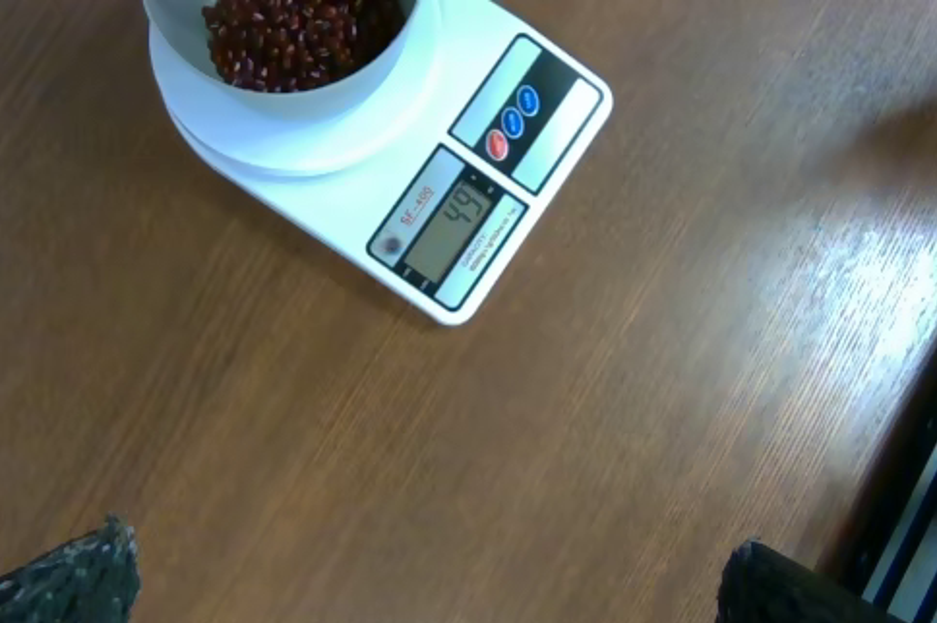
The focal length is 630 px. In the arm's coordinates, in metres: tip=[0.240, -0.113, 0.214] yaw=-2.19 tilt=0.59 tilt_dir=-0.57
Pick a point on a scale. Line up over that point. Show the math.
Scale: pixel (419, 175)
Spot straight below the gripper: (448, 476)
Gap right in the image ≈ -0.016 m
Gap up in the image ≈ 0.150 m
Image right, in the arm's axes = (cos(yaw), sin(yaw)) = (cos(-2.19), sin(-2.19)) = (-0.580, -0.814)
Image up, in the arm's axes = (-sin(yaw), cos(yaw)) = (0.814, -0.580)
Move = gap right * image right + gap up * image up = -0.016 * (-0.580, -0.814) + 0.150 * (0.814, -0.580) = (0.131, -0.074) m
New position = tip + move = (0.240, -0.113) + (0.131, -0.074) = (0.371, -0.187) m
Length of the move = sqrt(0.131^2 + (-0.074)^2) = 0.150 m
Lined up already (within 0.02 m)? 0.150 >= 0.02, so no
